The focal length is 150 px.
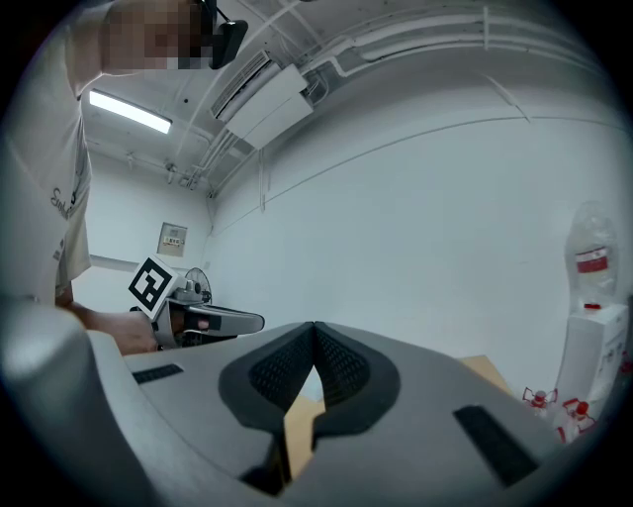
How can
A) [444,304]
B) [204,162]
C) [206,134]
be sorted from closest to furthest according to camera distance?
1. [444,304]
2. [206,134]
3. [204,162]

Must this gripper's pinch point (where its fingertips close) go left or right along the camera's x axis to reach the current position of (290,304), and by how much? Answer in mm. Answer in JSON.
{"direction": "left", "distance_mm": 219}

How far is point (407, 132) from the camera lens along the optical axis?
0.830 metres

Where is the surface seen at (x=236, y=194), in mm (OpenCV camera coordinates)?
(-1299, -870, 2122)

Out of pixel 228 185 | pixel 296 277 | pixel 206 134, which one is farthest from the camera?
pixel 228 185

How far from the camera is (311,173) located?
1.283 m

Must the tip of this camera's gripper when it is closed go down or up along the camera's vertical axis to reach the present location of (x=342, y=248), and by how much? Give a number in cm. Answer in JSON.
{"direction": "up", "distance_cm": 6.2}

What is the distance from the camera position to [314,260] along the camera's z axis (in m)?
1.086

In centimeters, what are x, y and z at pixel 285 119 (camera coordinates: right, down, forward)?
(-34.8, -135.5, 124.8)

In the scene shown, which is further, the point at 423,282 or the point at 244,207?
the point at 244,207

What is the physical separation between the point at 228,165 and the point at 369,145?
2.269 m

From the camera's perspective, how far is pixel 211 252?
2359 mm

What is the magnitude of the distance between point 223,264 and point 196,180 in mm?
1780

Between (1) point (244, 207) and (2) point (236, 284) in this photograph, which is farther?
(1) point (244, 207)

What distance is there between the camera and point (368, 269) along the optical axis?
33.72 inches

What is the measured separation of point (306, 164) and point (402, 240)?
3.730 ft

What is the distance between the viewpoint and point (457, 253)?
59.9cm

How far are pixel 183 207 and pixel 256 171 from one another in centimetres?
172.0

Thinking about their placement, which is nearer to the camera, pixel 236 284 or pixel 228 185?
pixel 236 284

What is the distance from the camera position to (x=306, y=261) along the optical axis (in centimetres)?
112.7

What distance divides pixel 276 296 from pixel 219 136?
2179mm

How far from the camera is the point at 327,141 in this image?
1.258 m

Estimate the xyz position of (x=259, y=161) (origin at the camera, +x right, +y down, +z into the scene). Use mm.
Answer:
(-749, -1108, 1664)

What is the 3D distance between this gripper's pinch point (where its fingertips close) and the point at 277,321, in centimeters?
126.6

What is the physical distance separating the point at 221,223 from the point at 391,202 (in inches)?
101.89

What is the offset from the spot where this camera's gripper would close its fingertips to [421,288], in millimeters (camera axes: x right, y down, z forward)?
(543, 151, 568)

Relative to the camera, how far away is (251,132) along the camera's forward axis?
1331 mm
